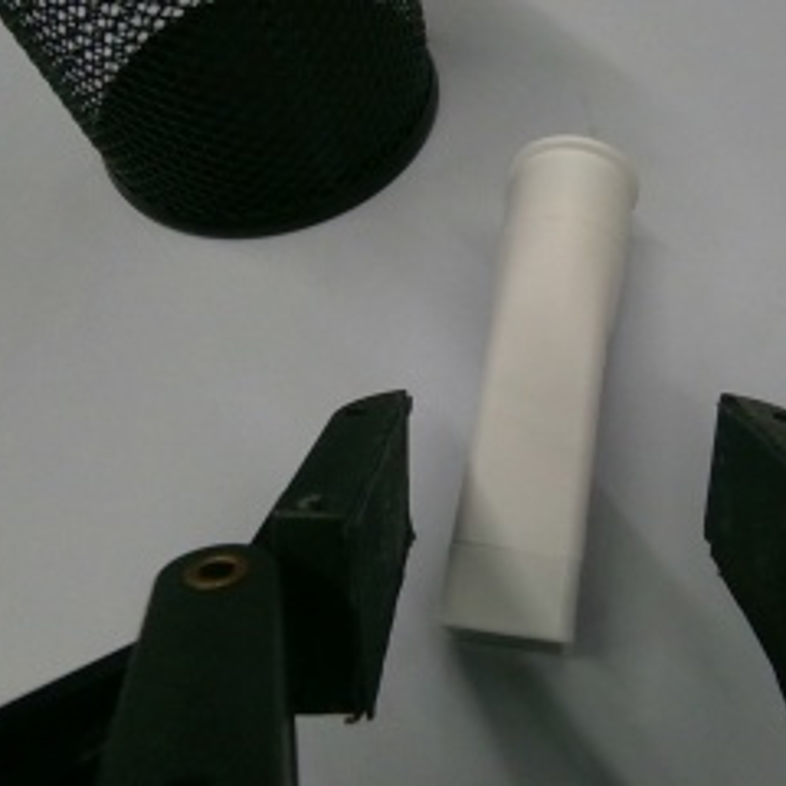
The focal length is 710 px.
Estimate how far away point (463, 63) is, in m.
0.183
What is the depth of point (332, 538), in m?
0.068
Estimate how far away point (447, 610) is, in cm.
10.0
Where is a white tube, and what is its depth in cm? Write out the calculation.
Location: (528, 483)
Edge pixels: (485, 379), (598, 396)
Apparent size = sqrt((598 - 485)**2 + (396 - 379)**2) = 114 px
Real size ~ 1.8 cm
Depth = focal length * real size / apparent size = 710 * 1.8 / 114 = 11.2 cm
